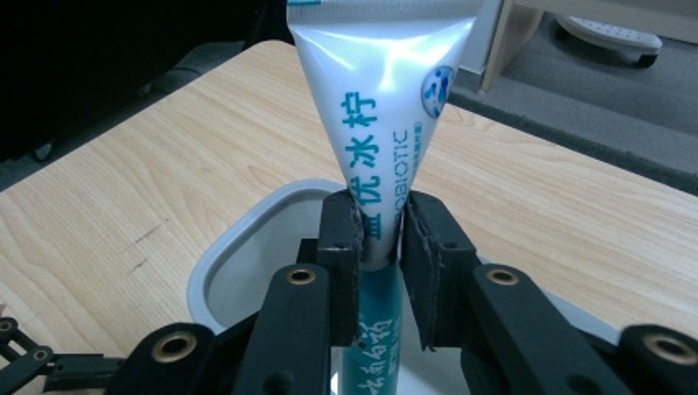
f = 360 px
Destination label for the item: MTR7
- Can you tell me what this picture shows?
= A black gripper is squeezing a white and teal tube with Chinese writing on it, above a grey container on a light wooden table.
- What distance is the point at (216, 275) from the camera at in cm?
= 14.0
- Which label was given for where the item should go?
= The item should go to MTR7.
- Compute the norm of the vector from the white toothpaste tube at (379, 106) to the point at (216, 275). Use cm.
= 10.0
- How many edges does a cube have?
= 12 edges
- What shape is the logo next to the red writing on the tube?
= Round, but the writing is teal, not red.
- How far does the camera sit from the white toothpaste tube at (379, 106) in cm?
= 7.6
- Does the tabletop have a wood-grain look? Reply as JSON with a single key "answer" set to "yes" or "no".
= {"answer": "yes"}
